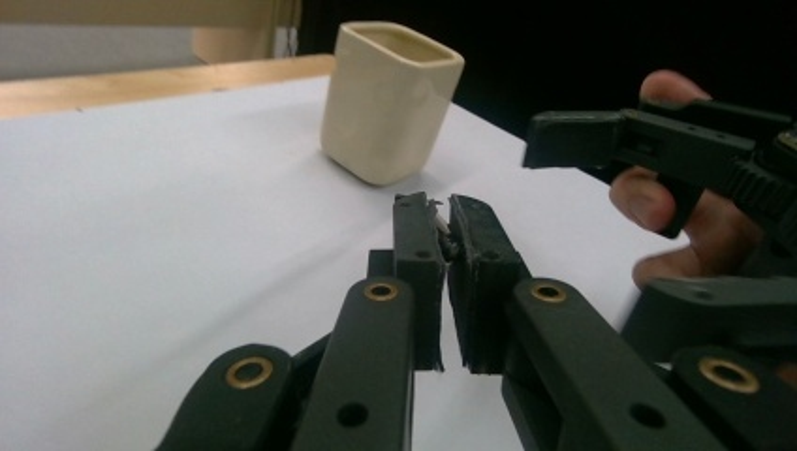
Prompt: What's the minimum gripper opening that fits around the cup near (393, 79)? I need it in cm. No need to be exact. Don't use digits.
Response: ten centimetres

